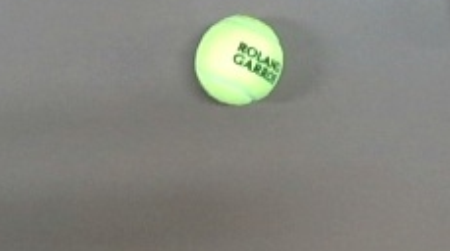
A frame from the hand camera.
**How wide does the hand have to open to take the yellow-green tennis ball at <238, 63> in centimetres?**
6.5

**the depth at the yellow-green tennis ball at <238, 63> in centimetres?**
56.2

